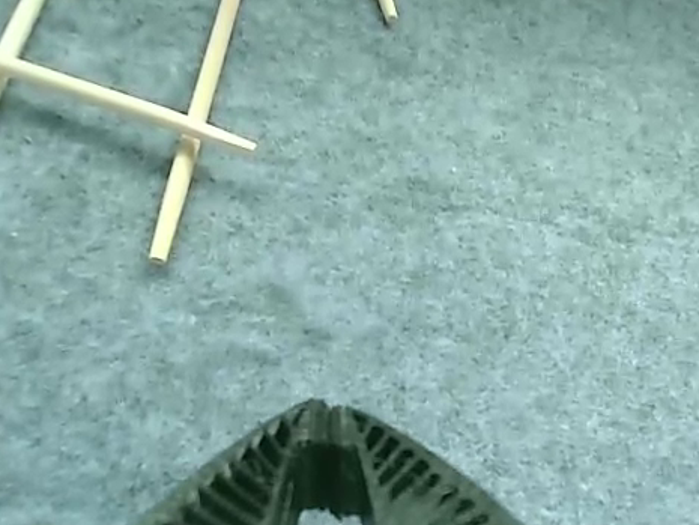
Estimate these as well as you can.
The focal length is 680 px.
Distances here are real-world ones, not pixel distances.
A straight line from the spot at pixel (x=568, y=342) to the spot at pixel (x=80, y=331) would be 13.9 centimeters long.
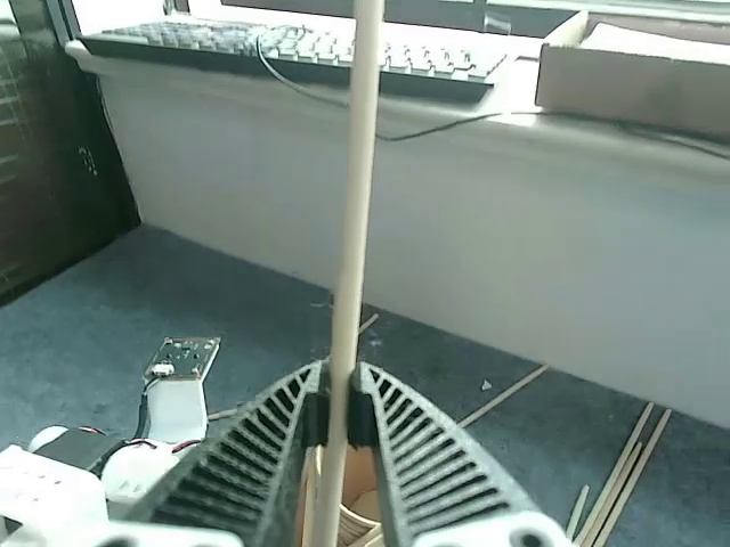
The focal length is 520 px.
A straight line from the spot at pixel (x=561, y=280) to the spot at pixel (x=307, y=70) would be 34.2 centimeters long.
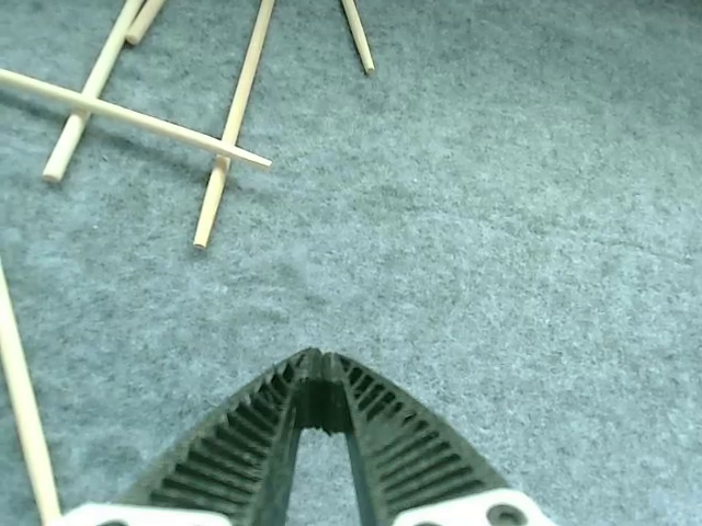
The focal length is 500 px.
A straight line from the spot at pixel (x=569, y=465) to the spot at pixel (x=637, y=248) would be 11.2 centimeters long.
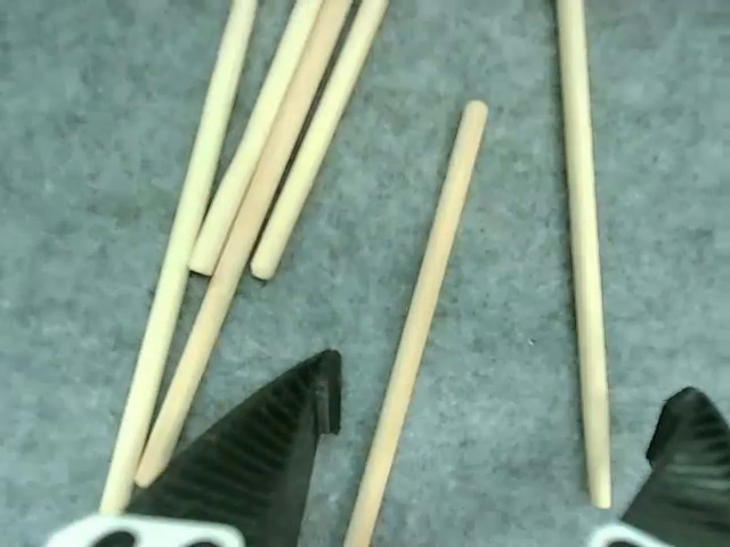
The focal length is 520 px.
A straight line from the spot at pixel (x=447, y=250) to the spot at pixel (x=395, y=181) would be 2.4 centimeters long.
